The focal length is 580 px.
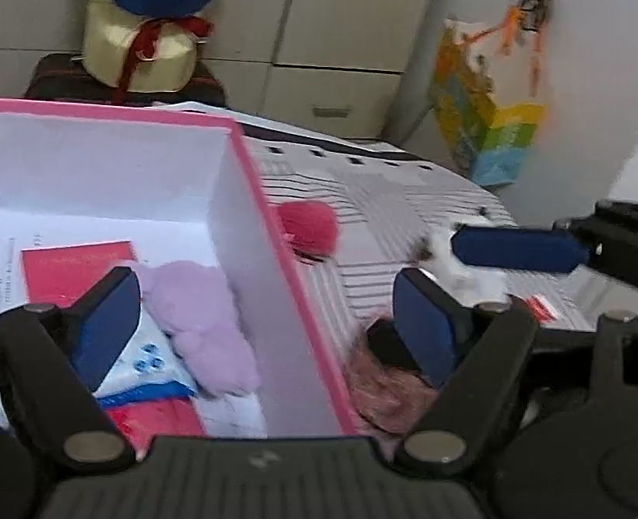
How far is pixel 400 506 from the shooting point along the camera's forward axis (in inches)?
2.19

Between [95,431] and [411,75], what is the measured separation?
4.562ft

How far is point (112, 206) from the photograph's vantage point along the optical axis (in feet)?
1.49

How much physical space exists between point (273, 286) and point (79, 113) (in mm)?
189

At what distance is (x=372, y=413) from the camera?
408 mm

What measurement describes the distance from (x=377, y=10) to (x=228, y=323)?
3.336ft

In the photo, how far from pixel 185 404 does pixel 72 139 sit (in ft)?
0.69

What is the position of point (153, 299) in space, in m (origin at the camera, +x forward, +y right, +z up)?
(0.367, -0.106, -0.028)

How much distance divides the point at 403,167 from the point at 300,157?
0.15 meters

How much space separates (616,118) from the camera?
0.82m

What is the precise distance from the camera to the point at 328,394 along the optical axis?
29.3 centimetres

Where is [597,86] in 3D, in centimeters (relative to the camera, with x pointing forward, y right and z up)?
(84.7, 46.3, 25.9)

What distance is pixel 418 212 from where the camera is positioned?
0.63 m

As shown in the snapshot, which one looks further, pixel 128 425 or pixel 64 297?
pixel 64 297

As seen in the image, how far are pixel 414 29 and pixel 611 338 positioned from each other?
1.31m

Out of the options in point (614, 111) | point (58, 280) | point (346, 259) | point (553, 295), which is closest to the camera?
point (58, 280)

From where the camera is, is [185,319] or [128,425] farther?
[185,319]

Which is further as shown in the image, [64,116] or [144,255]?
[144,255]

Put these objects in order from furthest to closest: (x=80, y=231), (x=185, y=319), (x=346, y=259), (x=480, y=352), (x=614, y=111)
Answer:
(x=614, y=111) > (x=346, y=259) > (x=80, y=231) > (x=185, y=319) > (x=480, y=352)

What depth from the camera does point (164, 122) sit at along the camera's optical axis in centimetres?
41.5

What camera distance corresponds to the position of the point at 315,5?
3.703 ft

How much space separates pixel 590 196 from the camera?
88.3 cm

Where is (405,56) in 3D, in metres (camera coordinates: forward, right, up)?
(1.318, 0.213, 0.476)
